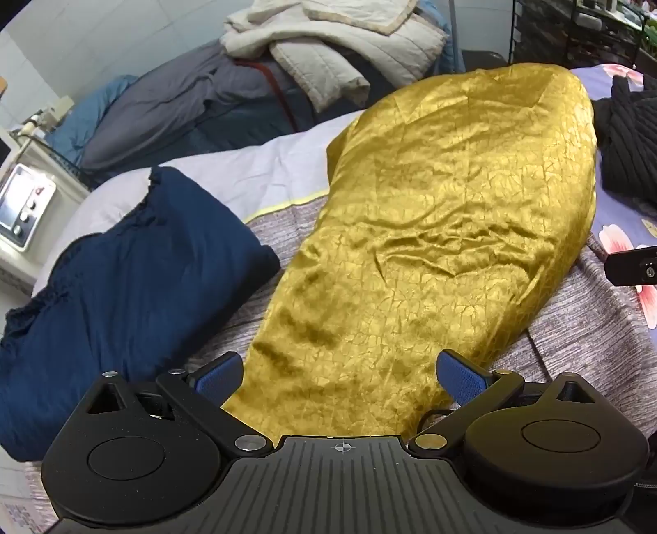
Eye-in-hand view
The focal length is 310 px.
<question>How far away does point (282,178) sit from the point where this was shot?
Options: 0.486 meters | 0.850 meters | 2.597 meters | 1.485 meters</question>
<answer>0.486 meters</answer>
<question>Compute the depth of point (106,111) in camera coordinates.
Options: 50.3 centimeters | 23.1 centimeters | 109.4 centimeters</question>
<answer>109.4 centimeters</answer>
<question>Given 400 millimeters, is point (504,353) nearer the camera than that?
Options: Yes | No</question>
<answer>Yes</answer>
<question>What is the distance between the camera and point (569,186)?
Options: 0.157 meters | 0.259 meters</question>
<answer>0.259 meters</answer>
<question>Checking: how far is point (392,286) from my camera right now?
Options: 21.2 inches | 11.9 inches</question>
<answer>11.9 inches</answer>
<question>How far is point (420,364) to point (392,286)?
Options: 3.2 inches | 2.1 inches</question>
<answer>3.2 inches</answer>
